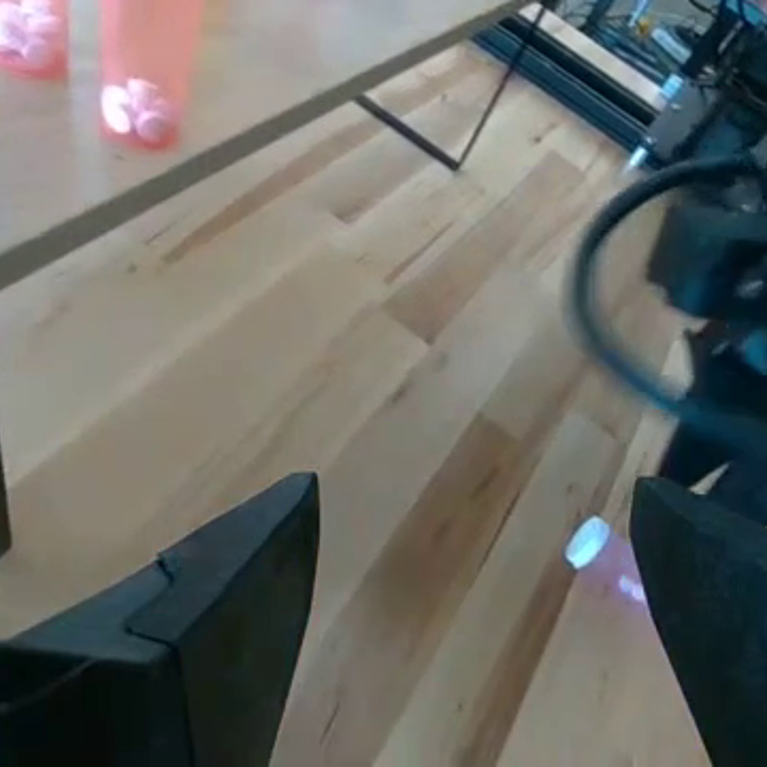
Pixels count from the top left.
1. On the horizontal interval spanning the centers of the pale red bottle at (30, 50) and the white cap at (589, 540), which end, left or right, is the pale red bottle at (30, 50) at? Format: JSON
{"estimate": "left"}
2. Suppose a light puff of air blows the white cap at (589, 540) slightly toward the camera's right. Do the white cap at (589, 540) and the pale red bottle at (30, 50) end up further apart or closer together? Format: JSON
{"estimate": "further apart"}
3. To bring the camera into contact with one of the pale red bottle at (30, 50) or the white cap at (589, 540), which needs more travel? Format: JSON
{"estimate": "the white cap"}
